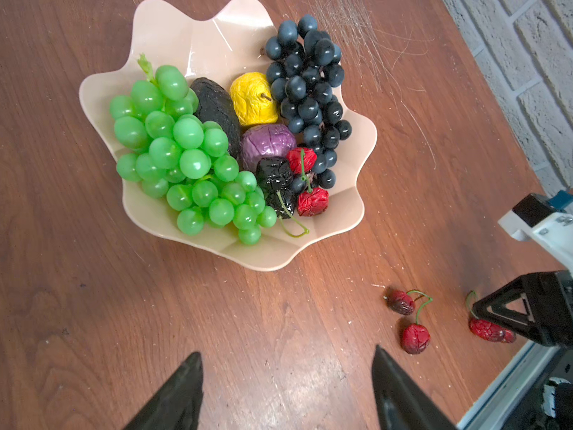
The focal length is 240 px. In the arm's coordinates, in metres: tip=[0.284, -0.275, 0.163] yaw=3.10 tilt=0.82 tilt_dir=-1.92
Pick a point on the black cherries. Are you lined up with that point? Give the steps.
Black cherries: at (275, 178)
Where the gripper would land, going straight down: (238, 328)
Error right in the image ~ 0.015 m
Error up in the image ~ 0.117 m
Image right, in the arm's axes = (cos(yaw), sin(yaw)) = (cos(3.10), sin(3.10)) = (-0.999, 0.042)
Image up, in the arm's axes = (-sin(yaw), cos(yaw)) = (-0.042, -0.999)
Move = error right * image right + error up * image up = 0.015 * (-0.999, 0.042) + 0.117 * (-0.042, -0.999) = (-0.020, -0.116) m
Goal = tip + move = (0.284, -0.275) + (-0.020, -0.116) = (0.264, -0.391) m
Length of the move = sqrt((-0.020)**2 + (-0.116)**2) = 0.118 m
Lined up (within 0.02 m)? 0.118 >= 0.02, so no
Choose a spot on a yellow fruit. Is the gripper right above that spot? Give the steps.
Yellow fruit: at (252, 99)
Where the gripper would land, going straight down: (238, 328)
Error right in the image ~ -0.006 m, after correcting for the viewing angle (in raw pixels, the point is right of the landing spot)
Error up in the image ~ 0.194 m
Image right, in the arm's axes = (cos(yaw), sin(yaw)) = (cos(3.10), sin(3.10)) = (-0.999, 0.042)
Image up, in the arm's axes = (-sin(yaw), cos(yaw)) = (-0.042, -0.999)
Move = error right * image right + error up * image up = -0.006 * (-0.999, 0.042) + 0.194 * (-0.042, -0.999) = (-0.002, -0.194) m
Goal = tip + move = (0.284, -0.275) + (-0.002, -0.194) = (0.282, -0.469) m
Length of the move = sqrt((-0.002)**2 + (-0.194)**2) = 0.194 m
Lined up (within 0.02 m)? 0.194 >= 0.02, so no
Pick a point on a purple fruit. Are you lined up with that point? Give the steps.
Purple fruit: at (268, 143)
Where the gripper would land, going straight down: (238, 328)
Error right in the image ~ 0.010 m
Error up in the image ~ 0.151 m
Image right, in the arm's axes = (cos(yaw), sin(yaw)) = (cos(3.10), sin(3.10)) = (-0.999, 0.042)
Image up, in the arm's axes = (-sin(yaw), cos(yaw)) = (-0.042, -0.999)
Move = error right * image right + error up * image up = 0.010 * (-0.999, 0.042) + 0.151 * (-0.042, -0.999) = (-0.016, -0.150) m
Goal = tip + move = (0.284, -0.275) + (-0.016, -0.150) = (0.268, -0.425) m
Length of the move = sqrt((-0.016)**2 + (-0.150)**2) = 0.151 m
Lined up (within 0.02 m)? 0.151 >= 0.02, so no
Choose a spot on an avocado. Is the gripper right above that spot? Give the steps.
Avocado: at (216, 108)
Where the gripper would land, going straight down: (238, 328)
Error right in the image ~ -0.038 m
Error up in the image ~ 0.173 m
Image right, in the arm's axes = (cos(yaw), sin(yaw)) = (cos(3.10), sin(3.10)) = (-0.999, 0.042)
Image up, in the arm's axes = (-sin(yaw), cos(yaw)) = (-0.042, -0.999)
Move = error right * image right + error up * image up = -0.038 * (-0.999, 0.042) + 0.173 * (-0.042, -0.999) = (0.031, -0.174) m
Goal = tip + move = (0.284, -0.275) + (0.031, -0.174) = (0.315, -0.449) m
Length of the move = sqrt(0.031**2 + (-0.174)**2) = 0.177 m
Lined up (within 0.02 m)? 0.177 >= 0.02, so no
